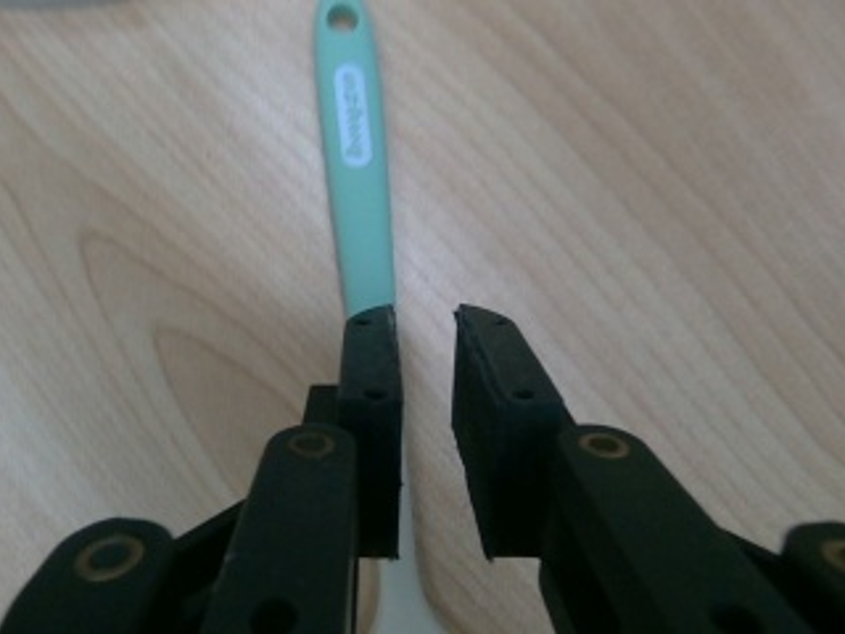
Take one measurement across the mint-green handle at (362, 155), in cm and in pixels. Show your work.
True span ≈ 1.4 cm
Edge pixels: (327, 159), (385, 153)
Span in pixels = √((385 − 327)² + (159 − 153)²) = 58 px
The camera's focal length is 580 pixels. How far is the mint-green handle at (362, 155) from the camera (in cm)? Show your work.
Distance = focal length × true span ÷ span in pixels = 580 × 1.4 ÷ 58 = 14.0 cm
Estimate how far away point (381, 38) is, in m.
0.14
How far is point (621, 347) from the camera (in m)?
0.15
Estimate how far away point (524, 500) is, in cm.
7.9
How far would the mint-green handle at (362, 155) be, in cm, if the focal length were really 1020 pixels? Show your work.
Distance = focal length × true span ÷ span in pixels = 1020 × 1.4 ÷ 58 = 24.6 cm
